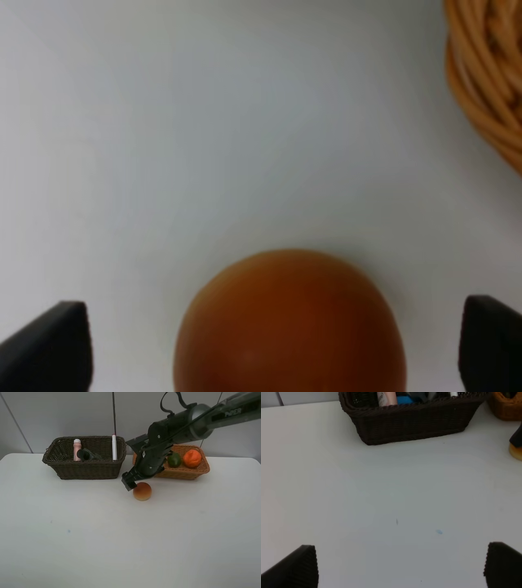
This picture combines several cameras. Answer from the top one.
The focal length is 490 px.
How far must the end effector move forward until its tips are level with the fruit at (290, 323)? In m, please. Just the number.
0.021
